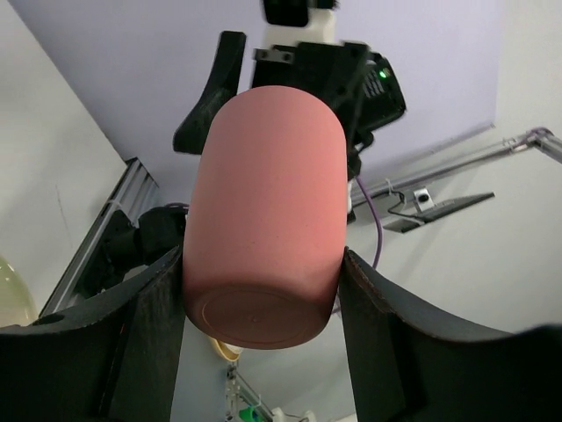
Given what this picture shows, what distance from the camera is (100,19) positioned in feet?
2.043

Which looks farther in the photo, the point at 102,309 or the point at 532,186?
the point at 532,186

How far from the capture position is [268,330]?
0.132 metres

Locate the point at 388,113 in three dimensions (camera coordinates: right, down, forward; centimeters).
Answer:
(10.6, -9.7, 33.4)

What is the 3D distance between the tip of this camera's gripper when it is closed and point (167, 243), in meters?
0.416

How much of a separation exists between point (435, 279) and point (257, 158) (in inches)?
50.74

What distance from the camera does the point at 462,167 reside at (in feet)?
2.878

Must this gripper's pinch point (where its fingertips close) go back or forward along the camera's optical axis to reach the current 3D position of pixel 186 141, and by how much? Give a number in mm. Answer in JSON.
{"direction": "forward", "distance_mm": 75}

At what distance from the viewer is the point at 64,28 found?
624 millimetres

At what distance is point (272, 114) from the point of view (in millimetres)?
149

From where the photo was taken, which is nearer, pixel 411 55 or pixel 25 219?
pixel 25 219

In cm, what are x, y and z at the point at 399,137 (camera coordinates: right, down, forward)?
(29.8, -18.9, 85.5)

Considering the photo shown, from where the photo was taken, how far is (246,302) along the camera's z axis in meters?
0.118

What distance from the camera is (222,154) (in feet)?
0.461

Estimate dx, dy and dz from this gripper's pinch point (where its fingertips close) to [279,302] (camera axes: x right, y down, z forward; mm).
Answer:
(6, 13, -32)

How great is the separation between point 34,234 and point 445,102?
86.0 cm

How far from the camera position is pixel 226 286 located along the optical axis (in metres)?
0.112

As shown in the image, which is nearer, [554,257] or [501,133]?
[501,133]

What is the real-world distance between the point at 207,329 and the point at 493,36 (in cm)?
88.2

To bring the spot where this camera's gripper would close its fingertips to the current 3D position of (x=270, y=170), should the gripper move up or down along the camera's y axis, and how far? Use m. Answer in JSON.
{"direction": "up", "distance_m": 0.034}

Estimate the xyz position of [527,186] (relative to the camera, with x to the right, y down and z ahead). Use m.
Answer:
(0.761, -0.081, 1.045)

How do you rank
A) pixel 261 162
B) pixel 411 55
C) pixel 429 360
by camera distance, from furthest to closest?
pixel 411 55 > pixel 261 162 > pixel 429 360

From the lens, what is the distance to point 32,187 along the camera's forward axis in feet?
1.571

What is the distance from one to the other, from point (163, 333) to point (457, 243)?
48.82 inches

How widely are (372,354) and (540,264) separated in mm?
1507

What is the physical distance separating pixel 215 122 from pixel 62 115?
1.870 ft

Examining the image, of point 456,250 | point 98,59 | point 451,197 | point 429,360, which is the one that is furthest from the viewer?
point 456,250
